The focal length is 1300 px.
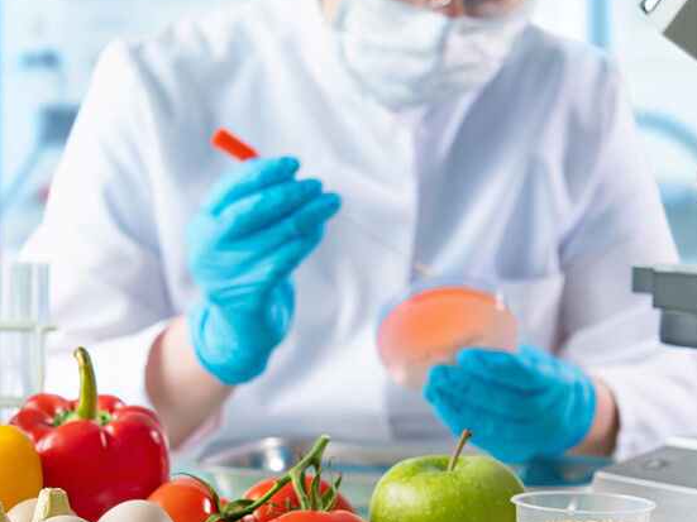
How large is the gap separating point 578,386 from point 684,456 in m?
0.54

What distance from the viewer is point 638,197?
2.22 metres

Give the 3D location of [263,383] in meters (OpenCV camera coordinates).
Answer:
(-0.14, 0.20, 2.09)

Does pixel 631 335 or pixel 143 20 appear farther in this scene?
pixel 143 20

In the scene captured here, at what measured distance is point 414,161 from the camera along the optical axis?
83.7 inches

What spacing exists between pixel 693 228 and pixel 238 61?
5.43 feet

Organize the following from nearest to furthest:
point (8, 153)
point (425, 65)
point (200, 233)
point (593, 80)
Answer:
point (200, 233) → point (425, 65) → point (593, 80) → point (8, 153)

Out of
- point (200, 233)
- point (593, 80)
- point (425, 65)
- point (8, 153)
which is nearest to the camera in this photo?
point (200, 233)

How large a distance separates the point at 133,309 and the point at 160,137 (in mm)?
281

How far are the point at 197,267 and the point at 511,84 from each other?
2.67ft

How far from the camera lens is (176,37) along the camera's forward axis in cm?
219

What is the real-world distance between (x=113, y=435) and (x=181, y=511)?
126mm

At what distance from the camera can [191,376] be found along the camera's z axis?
1.89 meters

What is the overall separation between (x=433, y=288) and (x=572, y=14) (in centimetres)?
200

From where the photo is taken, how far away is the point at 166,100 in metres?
2.12

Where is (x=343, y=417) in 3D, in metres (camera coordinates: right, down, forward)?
(-0.01, 0.25, 2.06)

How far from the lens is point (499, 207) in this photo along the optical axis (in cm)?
215

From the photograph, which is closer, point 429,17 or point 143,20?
point 429,17

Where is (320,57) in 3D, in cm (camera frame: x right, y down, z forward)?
(-5, -34, 216)

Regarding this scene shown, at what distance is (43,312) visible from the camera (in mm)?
1210

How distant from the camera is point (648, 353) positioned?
2.11m

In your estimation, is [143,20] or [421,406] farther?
[143,20]

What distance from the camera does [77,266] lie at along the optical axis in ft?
6.55
